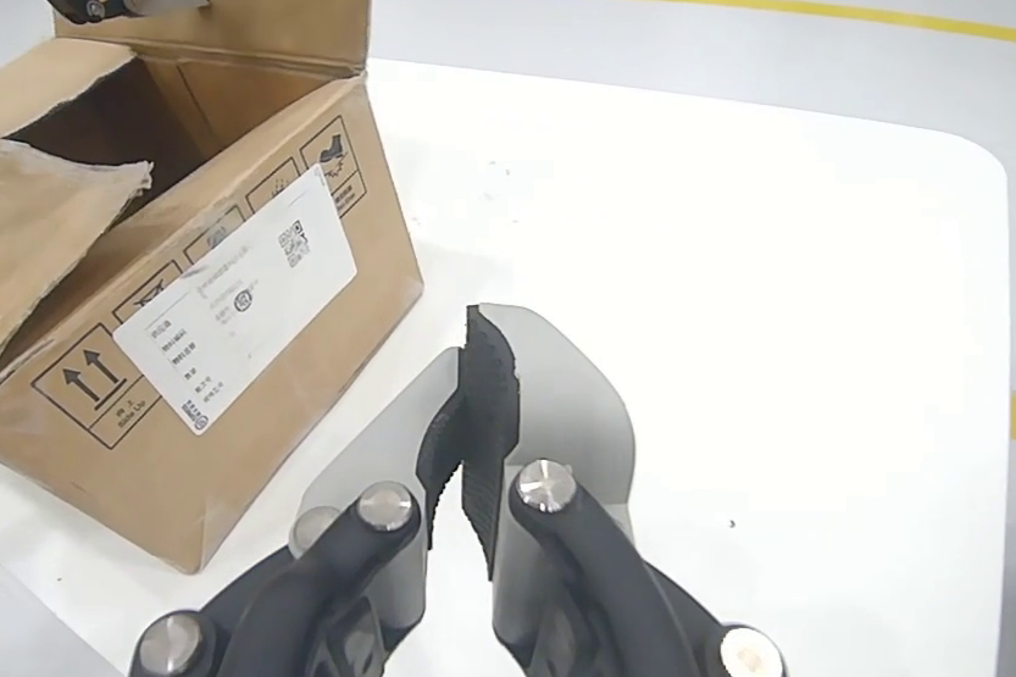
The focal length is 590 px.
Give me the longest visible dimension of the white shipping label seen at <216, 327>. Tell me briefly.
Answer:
That's around 12.4 centimetres.
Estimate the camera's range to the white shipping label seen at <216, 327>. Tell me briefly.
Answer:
The depth is 27.2 centimetres.
